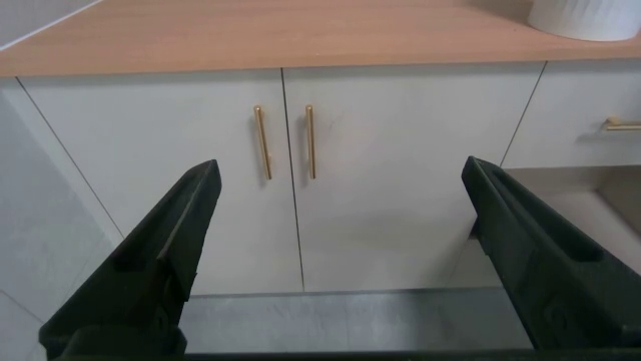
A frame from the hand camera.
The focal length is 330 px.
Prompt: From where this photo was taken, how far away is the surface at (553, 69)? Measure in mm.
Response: 439

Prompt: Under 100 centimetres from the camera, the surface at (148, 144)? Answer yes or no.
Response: Yes.

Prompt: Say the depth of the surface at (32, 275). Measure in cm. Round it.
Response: 49

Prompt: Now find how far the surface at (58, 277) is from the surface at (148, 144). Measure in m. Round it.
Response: 0.28

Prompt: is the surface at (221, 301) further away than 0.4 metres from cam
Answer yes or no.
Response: Yes.

